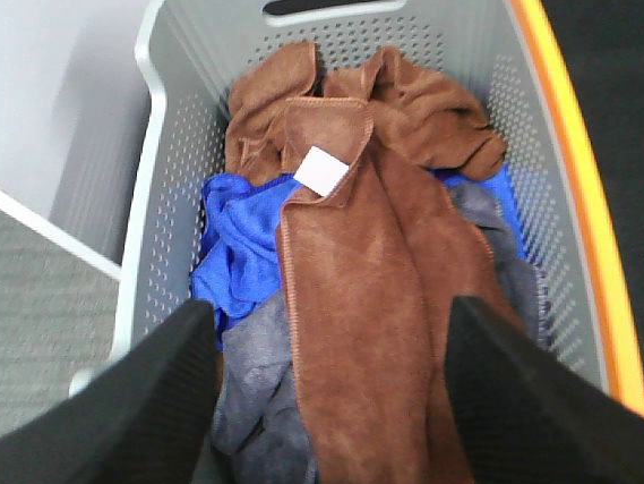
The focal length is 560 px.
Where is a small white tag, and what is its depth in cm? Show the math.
Location: (322, 168)
Edges: (310, 188), (332, 155)
Apparent size = sqrt((332 - 310)^2 + (188 - 155)^2) = 40 px
Physical size ≈ 2.7 cm
Distance from the camera = focal length * physical size / apparent size = 560 * 2.7 / 40 = 37.8 cm
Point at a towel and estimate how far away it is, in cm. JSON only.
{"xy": [365, 308], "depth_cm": 36.5}
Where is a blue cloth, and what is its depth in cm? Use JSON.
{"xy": [240, 246], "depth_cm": 42.1}
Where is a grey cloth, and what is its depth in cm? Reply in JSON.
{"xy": [257, 385], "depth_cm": 37.5}
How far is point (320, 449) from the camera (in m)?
0.310
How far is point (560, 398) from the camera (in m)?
0.079
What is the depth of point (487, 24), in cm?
42.5
